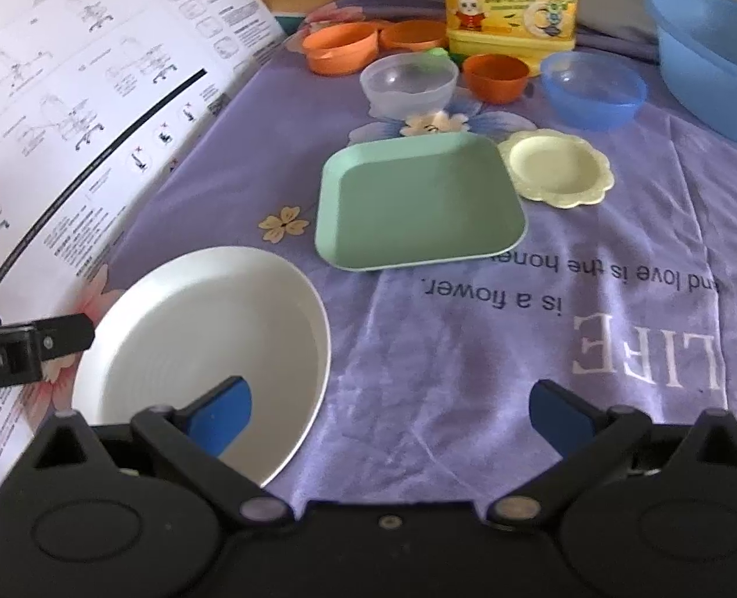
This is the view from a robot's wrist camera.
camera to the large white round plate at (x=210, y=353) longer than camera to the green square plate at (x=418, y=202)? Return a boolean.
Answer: False
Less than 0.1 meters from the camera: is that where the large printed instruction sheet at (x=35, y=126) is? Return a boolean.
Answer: False
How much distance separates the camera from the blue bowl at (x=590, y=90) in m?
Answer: 0.356 meters
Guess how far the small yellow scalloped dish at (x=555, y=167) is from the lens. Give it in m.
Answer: 0.311 meters
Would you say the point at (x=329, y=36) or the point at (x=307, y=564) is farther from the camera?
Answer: The point at (x=329, y=36)
